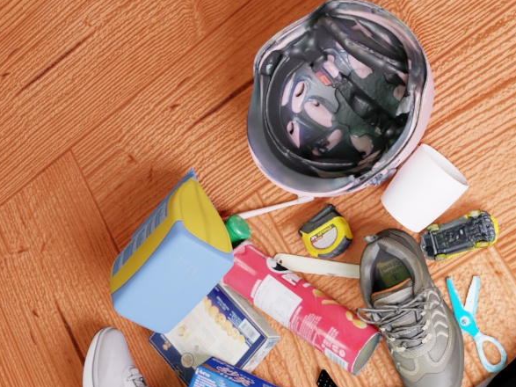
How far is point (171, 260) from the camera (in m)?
1.08
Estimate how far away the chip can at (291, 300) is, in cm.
109.6
